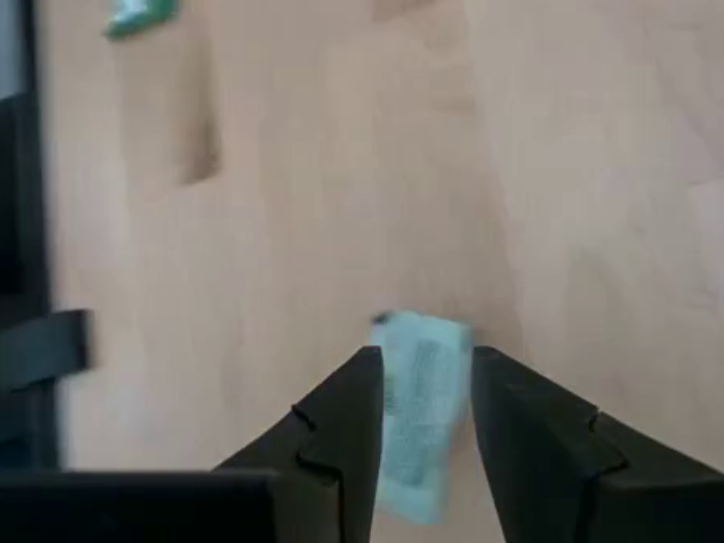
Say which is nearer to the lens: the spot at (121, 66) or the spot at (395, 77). spot at (395, 77)
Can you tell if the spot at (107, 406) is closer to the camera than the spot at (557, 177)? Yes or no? No
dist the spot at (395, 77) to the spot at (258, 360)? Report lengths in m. 0.103
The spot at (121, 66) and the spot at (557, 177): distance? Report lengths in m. 0.181
